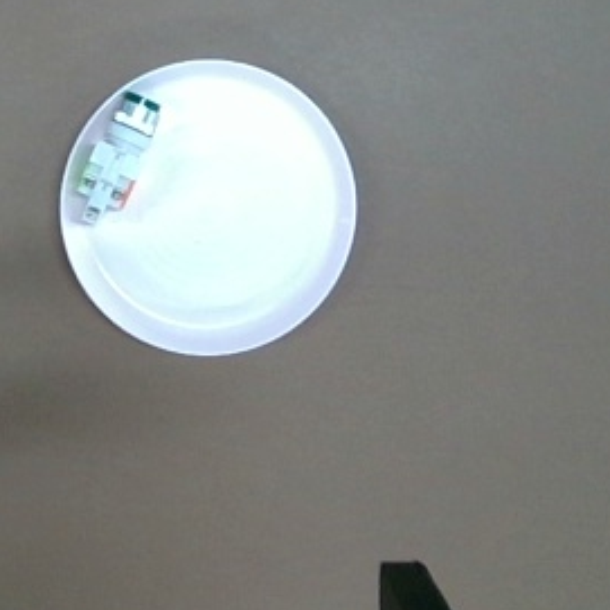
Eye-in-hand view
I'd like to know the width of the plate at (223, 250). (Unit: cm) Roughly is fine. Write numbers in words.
eighteen centimetres
